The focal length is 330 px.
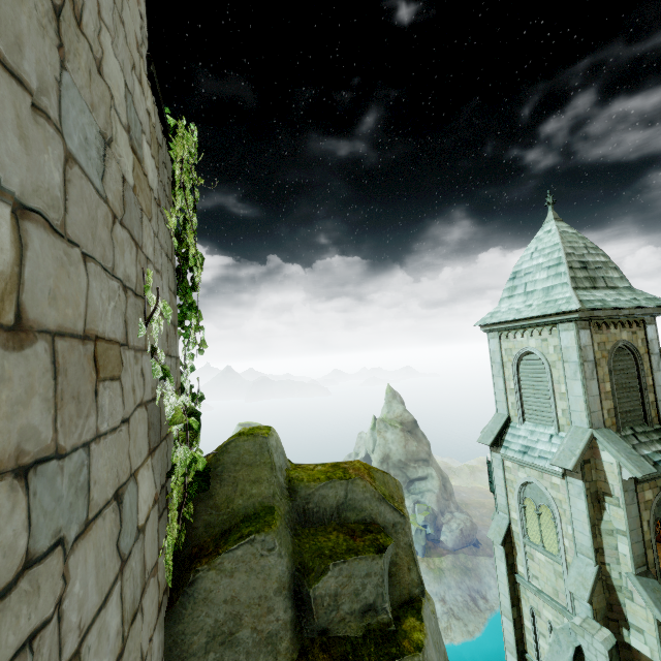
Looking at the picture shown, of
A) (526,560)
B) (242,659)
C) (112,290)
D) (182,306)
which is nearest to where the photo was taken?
(112,290)

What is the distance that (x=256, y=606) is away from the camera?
2.54 meters

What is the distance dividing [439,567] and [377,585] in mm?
66823

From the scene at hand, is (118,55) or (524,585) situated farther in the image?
(524,585)

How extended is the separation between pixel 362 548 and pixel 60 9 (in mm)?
3726

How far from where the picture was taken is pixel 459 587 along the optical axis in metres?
53.1

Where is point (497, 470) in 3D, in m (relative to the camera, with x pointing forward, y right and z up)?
(17.17, 8.67, -7.27)

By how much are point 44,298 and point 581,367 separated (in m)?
16.9

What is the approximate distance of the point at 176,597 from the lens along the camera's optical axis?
2.55 m

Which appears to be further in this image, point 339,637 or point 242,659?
point 339,637

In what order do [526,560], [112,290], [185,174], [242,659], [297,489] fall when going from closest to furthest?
[112,290], [242,659], [297,489], [185,174], [526,560]

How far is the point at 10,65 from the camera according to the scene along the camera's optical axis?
95 cm

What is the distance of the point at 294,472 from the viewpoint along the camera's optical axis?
3.42m

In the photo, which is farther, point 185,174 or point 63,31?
point 185,174

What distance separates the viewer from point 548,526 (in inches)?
707

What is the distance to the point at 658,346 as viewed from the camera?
14.9 meters

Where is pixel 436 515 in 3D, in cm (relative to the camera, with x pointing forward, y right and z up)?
(6238, 1998, -3499)

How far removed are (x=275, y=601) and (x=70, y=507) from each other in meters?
2.12

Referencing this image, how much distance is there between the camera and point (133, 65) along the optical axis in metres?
2.41

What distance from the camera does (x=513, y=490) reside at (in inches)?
641

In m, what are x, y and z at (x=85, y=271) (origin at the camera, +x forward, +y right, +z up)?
(1.37, -1.02, 0.25)

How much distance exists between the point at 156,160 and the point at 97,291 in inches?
89.5

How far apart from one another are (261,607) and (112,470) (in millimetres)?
1849
